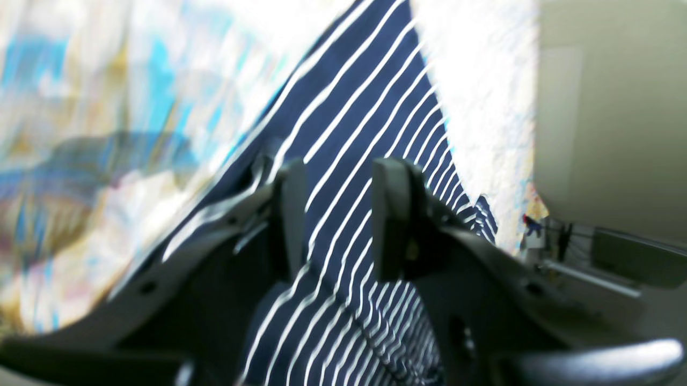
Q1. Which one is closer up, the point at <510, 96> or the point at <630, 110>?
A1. point at <510, 96>

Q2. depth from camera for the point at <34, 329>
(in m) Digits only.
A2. 0.137

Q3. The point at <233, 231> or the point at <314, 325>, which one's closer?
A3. point at <233, 231>

